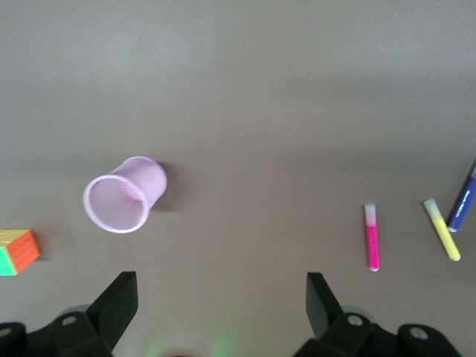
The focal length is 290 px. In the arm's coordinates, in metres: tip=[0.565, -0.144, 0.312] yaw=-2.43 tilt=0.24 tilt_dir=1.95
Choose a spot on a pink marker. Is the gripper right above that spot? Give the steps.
Pink marker: at (370, 217)
Going straight down, the gripper lands at: (248, 159)
Gap right in the image ≈ 0.203 m
Gap up in the image ≈ -0.100 m
Image right, in the arm's axes = (cos(yaw), sin(yaw)) = (cos(-2.43), sin(-2.43)) = (-0.757, -0.653)
Image up, in the arm's axes = (-sin(yaw), cos(yaw)) = (0.653, -0.757)
Move = gap right × image right + gap up × image up = 0.203 × (-0.757, -0.653) + (-0.100) × (0.653, -0.757) = (-0.219, -0.057) m
Goal = tip + move = (0.565, -0.144) + (-0.219, -0.057) = (0.346, -0.201) m
Length of the move = √((-0.219)² + (-0.057)²) = 0.226 m
Lined up (within 0.02 m)? 0.226 ≥ 0.02, so no
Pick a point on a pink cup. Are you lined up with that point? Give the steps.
Pink cup: at (120, 198)
Going straight down, the gripper lands at: (248, 159)
Gap right in the image ≈ -0.209 m
Gap up in the image ≈ -0.057 m
Image right, in the arm's axes = (cos(yaw), sin(yaw)) = (cos(-2.43), sin(-2.43)) = (-0.757, -0.653)
Image up, in the arm's axes = (-sin(yaw), cos(yaw)) = (0.653, -0.757)
Move = gap right × image right + gap up × image up = -0.209 × (-0.757, -0.653) + (-0.057) × (0.653, -0.757) = (0.121, 0.180) m
Goal = tip + move = (0.565, -0.144) + (0.121, 0.180) = (0.686, 0.036) m
Length of the move = √(0.121² + 0.180²) = 0.217 m
Lined up (within 0.02 m)? 0.217 ≥ 0.02, so no
